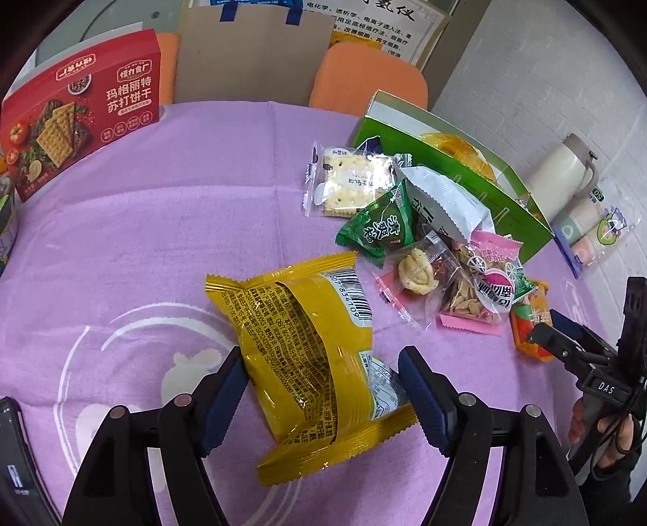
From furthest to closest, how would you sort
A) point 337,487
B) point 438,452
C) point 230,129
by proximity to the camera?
1. point 230,129
2. point 438,452
3. point 337,487

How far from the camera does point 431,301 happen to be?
18.0 cm

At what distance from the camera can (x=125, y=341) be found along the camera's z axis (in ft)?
0.346

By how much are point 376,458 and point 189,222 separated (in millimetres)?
195

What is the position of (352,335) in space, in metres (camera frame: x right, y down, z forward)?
(0.011, 0.021, 0.101)

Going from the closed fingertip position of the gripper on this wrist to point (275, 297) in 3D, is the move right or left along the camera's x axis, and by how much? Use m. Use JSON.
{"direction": "left", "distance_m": 0.022}

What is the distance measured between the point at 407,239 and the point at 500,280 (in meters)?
0.081

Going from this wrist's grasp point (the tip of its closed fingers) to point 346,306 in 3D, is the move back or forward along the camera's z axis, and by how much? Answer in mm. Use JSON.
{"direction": "back", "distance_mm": 23}

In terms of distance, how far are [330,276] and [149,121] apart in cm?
33.4

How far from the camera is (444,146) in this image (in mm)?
234

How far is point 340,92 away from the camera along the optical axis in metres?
0.510

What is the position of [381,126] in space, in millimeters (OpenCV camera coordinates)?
(53, -148, 194)

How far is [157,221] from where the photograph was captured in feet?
0.495

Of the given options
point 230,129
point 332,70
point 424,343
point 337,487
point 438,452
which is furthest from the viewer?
point 332,70

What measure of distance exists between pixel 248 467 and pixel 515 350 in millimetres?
240

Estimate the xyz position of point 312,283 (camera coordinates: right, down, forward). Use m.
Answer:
(-0.006, 0.000, 0.112)

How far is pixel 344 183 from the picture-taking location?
18.9 centimetres

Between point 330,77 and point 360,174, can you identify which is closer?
point 360,174

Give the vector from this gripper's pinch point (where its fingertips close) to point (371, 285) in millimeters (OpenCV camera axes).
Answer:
(33, -35, 43)

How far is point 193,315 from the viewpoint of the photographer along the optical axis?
12.7 cm

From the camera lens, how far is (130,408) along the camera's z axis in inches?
3.50

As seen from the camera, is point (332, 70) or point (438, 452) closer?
point (438, 452)

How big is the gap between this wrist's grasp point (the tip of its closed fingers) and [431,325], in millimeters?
88

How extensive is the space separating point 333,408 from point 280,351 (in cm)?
3.3

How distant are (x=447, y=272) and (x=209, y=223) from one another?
0.169m

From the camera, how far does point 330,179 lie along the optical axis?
0.620 ft
